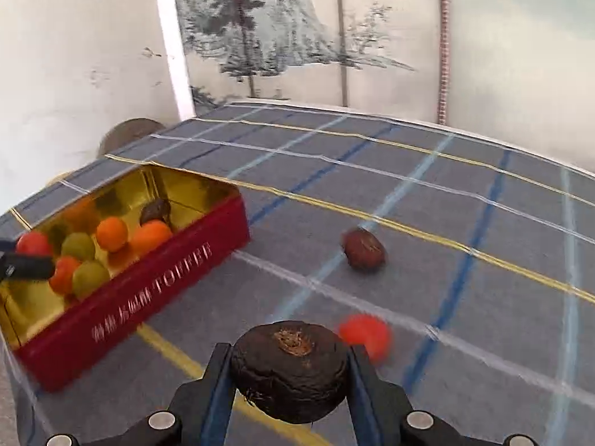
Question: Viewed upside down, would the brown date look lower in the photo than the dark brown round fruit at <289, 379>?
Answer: Yes.

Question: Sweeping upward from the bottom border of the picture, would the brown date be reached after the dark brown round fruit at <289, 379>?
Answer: Yes.

